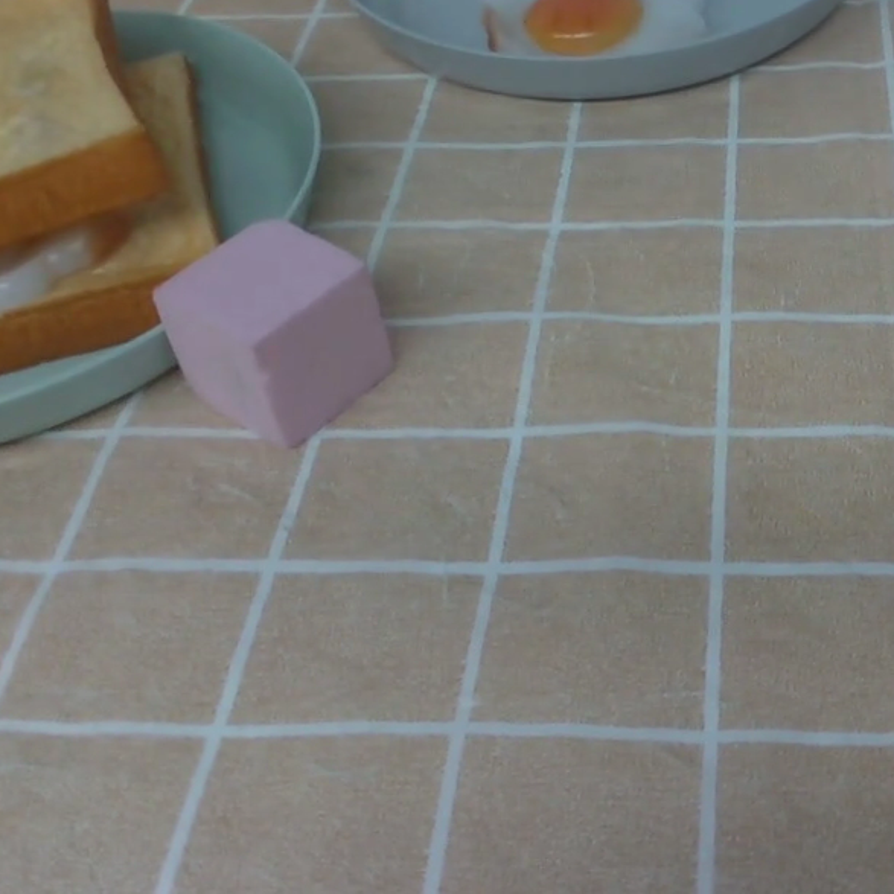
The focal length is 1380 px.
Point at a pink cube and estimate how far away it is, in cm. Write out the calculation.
Position in the image: (273, 320)
Endpoints: (222, 245), (337, 414)
Span in the image = √((337 − 222)² + (414 − 245)²) = 204 px
True span ≈ 4.7 cm
Distance = focal length × true span / span in the image = 1380 × 4.7 / 204 = 31.8 cm
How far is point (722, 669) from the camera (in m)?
0.27
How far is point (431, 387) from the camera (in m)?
0.34
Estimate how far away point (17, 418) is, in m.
0.32
